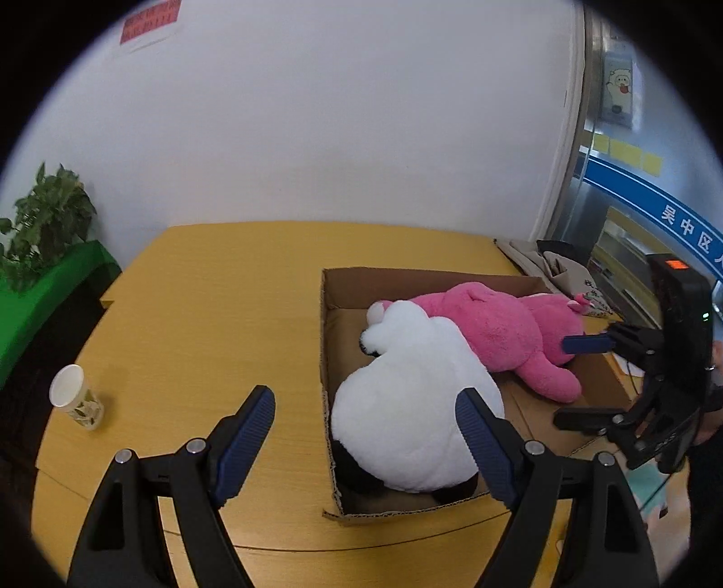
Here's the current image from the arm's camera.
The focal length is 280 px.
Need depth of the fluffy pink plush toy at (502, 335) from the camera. 33.1 cm.
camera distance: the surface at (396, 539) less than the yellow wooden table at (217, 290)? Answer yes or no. Yes.
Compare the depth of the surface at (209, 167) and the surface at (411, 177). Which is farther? The surface at (411, 177).
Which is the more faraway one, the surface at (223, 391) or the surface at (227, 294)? The surface at (227, 294).
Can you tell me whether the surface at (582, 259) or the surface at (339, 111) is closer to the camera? The surface at (339, 111).
